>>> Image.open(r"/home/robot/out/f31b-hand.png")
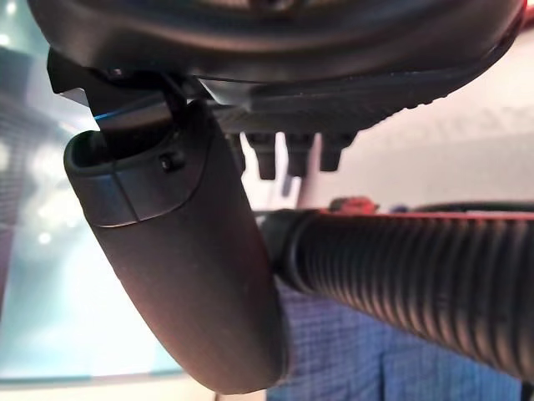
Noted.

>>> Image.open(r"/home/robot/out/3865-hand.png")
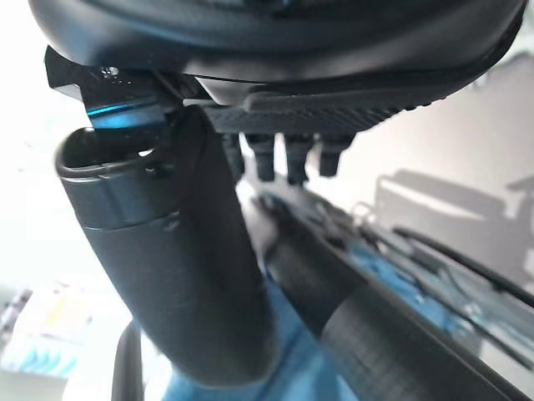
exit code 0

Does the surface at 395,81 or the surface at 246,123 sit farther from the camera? Comparing the surface at 395,81 with the surface at 246,123, the object at greater depth is the surface at 246,123.
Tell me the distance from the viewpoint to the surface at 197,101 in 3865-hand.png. Along the camera's viewing axis, the surface at 197,101 in 3865-hand.png is 7.5 cm out.
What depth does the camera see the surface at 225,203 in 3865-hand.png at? Relative to the camera, the surface at 225,203 in 3865-hand.png sits at a depth of 8.0 cm.
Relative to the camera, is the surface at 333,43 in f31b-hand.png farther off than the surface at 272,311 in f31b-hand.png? No.
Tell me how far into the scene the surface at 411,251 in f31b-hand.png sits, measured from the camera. The camera sees the surface at 411,251 in f31b-hand.png at a depth of 8.9 cm.
